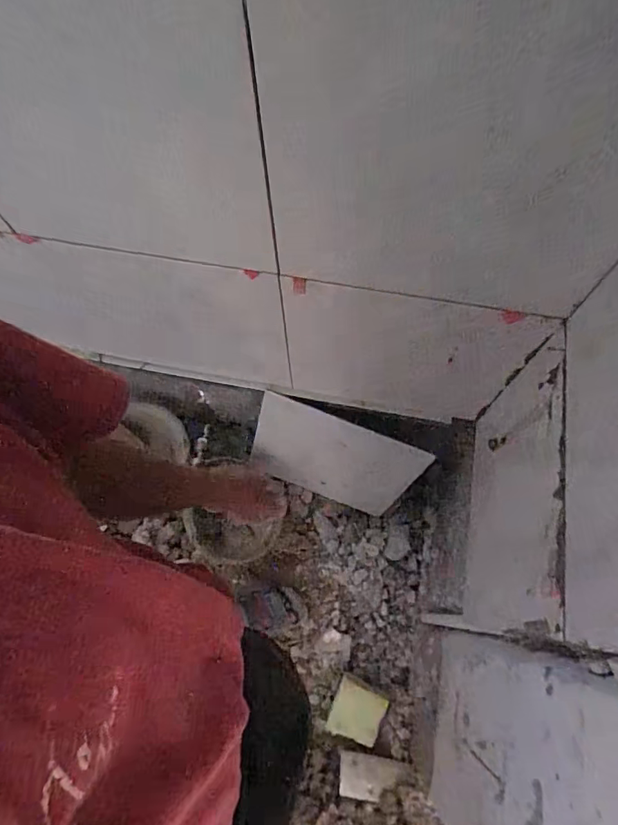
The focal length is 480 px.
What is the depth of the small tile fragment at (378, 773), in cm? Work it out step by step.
Edges: (339, 775), (407, 775)
Real size ≈ 16.3 cm
Apparent size = 407 − 339 = 68 px
Distance = focal length × real size ÷ apparent size = 480 × 16.3 ÷ 68 = 115.1 cm
